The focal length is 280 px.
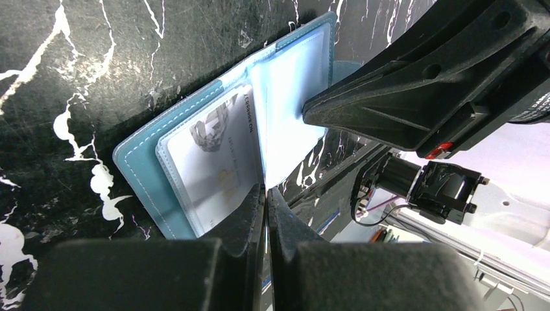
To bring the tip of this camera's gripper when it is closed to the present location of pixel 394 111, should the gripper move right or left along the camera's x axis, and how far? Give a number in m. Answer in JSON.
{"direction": "right", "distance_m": 0.081}

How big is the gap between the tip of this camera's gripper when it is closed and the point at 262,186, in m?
0.004

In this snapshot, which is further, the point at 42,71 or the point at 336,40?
the point at 336,40

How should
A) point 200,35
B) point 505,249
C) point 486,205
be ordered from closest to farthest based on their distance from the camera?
point 200,35 < point 486,205 < point 505,249

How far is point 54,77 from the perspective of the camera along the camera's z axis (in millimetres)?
85

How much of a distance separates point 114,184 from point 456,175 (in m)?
0.454

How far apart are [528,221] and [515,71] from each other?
33.5 centimetres

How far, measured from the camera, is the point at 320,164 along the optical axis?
28.6 cm

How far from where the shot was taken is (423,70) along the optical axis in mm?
149

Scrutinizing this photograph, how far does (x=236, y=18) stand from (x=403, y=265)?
130 mm

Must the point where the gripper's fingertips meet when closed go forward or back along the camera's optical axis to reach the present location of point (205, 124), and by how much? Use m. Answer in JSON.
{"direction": "back", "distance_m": 0.020}

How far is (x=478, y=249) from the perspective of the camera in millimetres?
692

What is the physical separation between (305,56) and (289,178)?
10.5 centimetres

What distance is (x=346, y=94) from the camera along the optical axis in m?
0.176

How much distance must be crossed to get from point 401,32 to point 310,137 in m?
0.205

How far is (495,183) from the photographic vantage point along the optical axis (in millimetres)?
388

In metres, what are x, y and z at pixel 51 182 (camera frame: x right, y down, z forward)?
(-0.076, 0.008, 0.096)

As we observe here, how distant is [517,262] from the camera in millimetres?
650

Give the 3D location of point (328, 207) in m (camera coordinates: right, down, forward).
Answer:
(0.078, 0.066, 0.375)

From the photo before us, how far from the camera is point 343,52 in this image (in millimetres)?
229

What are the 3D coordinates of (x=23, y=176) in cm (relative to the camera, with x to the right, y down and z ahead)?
(-7.9, 0.6, 8.9)

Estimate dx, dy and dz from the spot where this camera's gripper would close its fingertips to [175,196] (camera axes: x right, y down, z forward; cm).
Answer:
(-4.2, 0.0, -1.8)

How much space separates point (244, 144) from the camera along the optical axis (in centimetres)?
15.8

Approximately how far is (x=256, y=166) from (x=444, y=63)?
0.380 ft

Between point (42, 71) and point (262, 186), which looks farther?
point (262, 186)

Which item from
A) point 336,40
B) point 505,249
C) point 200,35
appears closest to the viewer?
point 200,35

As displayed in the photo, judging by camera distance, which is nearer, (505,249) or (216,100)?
(216,100)
